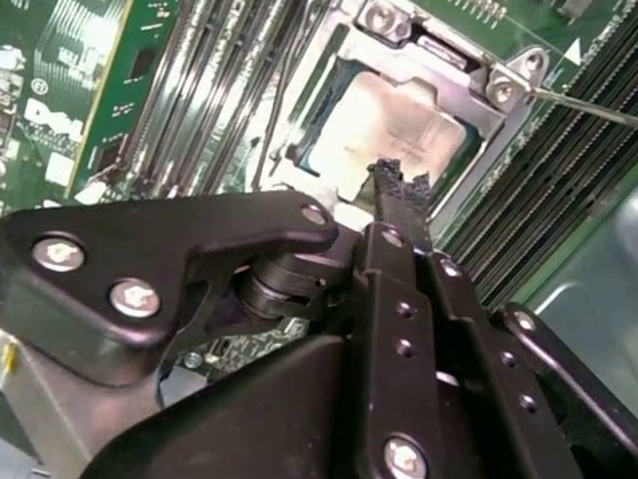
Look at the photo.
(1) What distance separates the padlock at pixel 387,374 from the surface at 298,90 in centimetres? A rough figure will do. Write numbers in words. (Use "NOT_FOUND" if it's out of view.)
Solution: NOT_FOUND
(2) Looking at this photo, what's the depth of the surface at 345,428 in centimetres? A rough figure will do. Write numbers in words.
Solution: Seven centimetres
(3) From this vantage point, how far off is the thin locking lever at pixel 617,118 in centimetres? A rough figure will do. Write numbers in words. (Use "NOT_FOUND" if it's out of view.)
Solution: Seventeen centimetres
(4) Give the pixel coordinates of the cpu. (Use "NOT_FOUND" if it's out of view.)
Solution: 381,123
